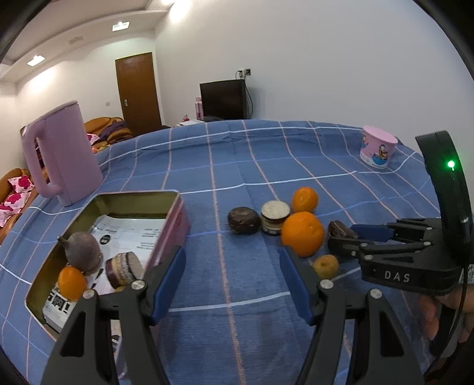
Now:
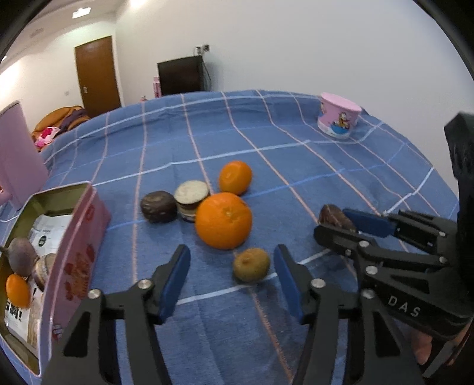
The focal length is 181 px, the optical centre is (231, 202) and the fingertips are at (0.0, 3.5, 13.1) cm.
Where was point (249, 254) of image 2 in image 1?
[325, 259]
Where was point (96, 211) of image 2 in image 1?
[182, 218]
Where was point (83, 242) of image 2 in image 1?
[173, 245]
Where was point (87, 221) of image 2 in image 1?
[176, 226]
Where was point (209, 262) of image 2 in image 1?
[289, 267]
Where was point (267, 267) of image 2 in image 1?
[337, 268]
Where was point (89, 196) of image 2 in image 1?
[179, 203]
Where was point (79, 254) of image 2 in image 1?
[168, 255]
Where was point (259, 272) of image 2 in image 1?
[332, 272]
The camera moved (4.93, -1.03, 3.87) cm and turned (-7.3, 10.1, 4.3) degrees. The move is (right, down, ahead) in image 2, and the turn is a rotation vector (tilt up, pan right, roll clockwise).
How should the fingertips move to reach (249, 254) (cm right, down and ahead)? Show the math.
Match in image 1: (325, 259)
Lens distortion: too large to triangulate
Depth ≈ 12.3 cm
Right of the camera ≈ 1.2 cm
Down from the camera ≈ 3.7 cm
Offset = (right, down, depth) - fingertips = (1.2, 3.7, 12.3) - (0.0, 3.5, 13.1) = (1.2, 0.2, -0.8) cm
Between the fingers? yes
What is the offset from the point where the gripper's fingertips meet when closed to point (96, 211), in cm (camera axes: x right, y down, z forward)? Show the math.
Match in image 1: (182, 218)
Lens distortion: too large to triangulate
Depth ≈ 14.6 cm
Right of the camera ≈ -13.7 cm
Down from the camera ≈ 0.9 cm
Offset = (right, down, depth) - fingertips = (-13.7, 0.9, 14.6) - (0.0, 3.5, 13.1) = (-13.7, -2.6, 1.5) cm
Between the fingers? no
